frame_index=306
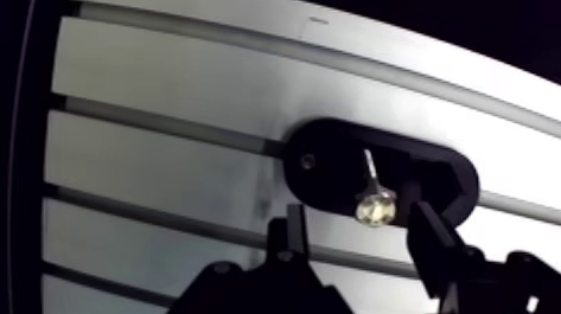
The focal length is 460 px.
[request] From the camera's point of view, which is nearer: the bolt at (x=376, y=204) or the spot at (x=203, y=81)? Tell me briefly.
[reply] Closer: the bolt at (x=376, y=204)
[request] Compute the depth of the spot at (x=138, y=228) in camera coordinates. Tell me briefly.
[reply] Approximately 235 millimetres.
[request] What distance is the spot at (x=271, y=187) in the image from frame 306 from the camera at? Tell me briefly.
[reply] It's about 230 millimetres away.
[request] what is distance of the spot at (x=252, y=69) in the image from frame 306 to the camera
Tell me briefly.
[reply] Depth: 217 millimetres.
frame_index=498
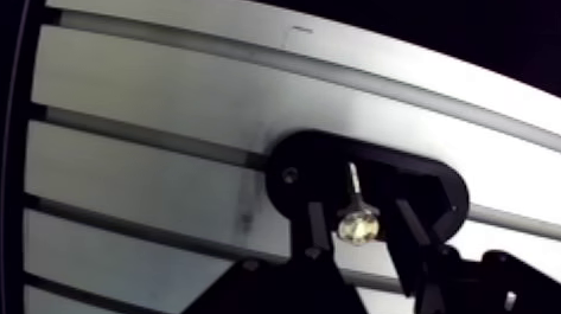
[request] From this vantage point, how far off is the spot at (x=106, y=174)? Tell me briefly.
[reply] Somewhere near 219 millimetres.
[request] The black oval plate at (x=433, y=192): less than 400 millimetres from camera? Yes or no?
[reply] yes
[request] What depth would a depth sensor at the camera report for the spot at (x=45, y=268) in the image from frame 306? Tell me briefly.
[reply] Around 243 millimetres.
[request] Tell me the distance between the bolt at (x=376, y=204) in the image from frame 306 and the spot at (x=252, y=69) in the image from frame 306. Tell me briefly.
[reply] It comes to 89 millimetres.
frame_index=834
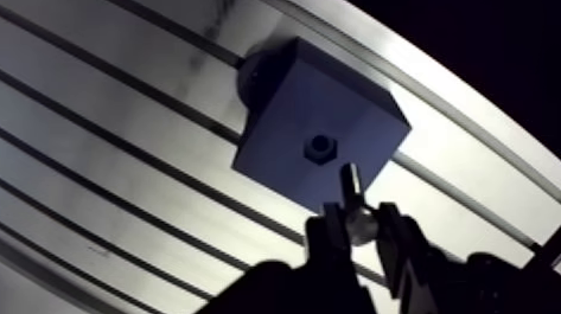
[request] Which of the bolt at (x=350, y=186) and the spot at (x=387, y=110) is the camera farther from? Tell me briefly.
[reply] Probably the spot at (x=387, y=110).
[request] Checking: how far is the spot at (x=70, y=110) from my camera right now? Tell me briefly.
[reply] 333 millimetres.
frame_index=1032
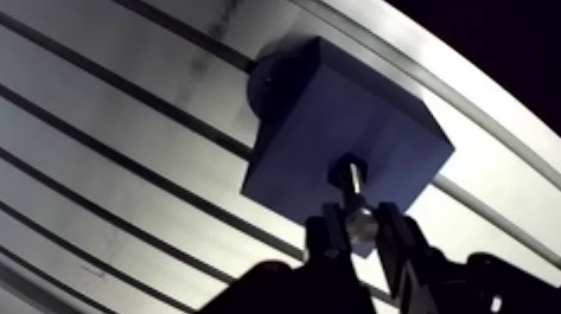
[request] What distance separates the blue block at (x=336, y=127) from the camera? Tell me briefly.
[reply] Depth: 201 millimetres.
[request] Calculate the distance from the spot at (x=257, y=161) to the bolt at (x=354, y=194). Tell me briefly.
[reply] It comes to 52 millimetres.
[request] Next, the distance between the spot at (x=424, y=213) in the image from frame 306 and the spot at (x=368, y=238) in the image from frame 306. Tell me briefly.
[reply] It's about 78 millimetres.
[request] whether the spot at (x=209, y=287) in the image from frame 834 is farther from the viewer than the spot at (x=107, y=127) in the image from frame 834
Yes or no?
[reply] yes
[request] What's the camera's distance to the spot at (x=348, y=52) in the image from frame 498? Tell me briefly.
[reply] It's roughly 209 millimetres from the lens.
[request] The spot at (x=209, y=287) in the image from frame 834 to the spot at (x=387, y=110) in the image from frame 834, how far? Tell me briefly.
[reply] It comes to 235 millimetres.
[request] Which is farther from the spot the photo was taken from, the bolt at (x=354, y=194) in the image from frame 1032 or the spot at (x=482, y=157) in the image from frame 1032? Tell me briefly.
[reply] Farther: the spot at (x=482, y=157) in the image from frame 1032
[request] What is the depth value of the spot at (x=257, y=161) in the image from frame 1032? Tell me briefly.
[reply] Its depth is about 216 millimetres.
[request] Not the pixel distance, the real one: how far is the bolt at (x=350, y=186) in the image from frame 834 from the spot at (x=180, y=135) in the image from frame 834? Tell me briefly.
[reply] I get 174 millimetres.
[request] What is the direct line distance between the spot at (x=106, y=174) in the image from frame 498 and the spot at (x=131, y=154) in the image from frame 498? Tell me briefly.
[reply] About 18 millimetres, straight-line.
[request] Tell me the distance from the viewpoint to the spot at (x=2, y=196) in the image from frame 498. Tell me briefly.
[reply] About 220 millimetres.
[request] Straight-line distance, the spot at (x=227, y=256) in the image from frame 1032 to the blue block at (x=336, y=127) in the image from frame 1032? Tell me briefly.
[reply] They're about 162 millimetres apart.
